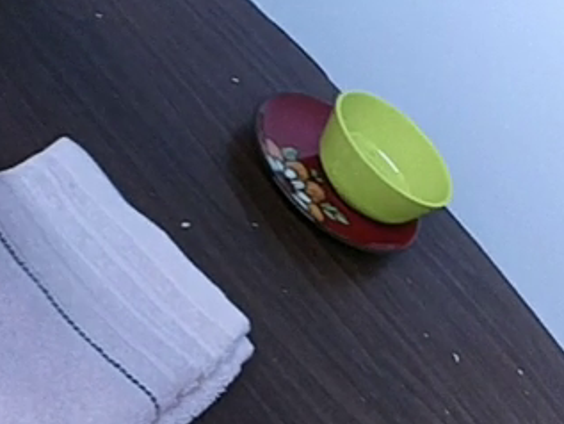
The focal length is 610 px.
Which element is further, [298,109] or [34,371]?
[298,109]

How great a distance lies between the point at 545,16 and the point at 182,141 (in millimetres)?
333

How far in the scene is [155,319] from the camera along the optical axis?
0.898 ft

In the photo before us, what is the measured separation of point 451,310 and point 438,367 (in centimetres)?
6.8

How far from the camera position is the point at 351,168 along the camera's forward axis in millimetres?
417

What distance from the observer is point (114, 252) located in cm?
29.1

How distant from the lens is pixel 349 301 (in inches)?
15.71

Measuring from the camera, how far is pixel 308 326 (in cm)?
36.1

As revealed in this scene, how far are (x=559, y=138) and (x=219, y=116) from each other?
0.302m

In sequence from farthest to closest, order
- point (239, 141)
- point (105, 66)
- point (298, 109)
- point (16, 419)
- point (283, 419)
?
point (298, 109)
point (239, 141)
point (105, 66)
point (283, 419)
point (16, 419)

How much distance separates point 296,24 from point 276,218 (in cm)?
28.2

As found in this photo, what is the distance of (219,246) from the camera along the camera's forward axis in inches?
14.17

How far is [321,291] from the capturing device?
0.387m

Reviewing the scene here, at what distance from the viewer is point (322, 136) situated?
449 mm

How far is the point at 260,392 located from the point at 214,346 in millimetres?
48

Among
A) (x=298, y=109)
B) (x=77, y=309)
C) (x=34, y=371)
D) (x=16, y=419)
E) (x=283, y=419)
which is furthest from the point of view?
(x=298, y=109)

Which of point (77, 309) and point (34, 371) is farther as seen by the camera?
point (77, 309)

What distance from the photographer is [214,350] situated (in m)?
0.278

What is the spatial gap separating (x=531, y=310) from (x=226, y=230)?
34.5cm

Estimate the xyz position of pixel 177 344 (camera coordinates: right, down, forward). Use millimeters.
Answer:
(-48, 61, 270)

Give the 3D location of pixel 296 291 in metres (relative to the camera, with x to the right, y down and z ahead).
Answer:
(0.009, 0.049, 0.374)

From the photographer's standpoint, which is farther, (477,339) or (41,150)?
(477,339)

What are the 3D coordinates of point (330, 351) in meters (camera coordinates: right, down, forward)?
(0.029, 0.084, 0.358)
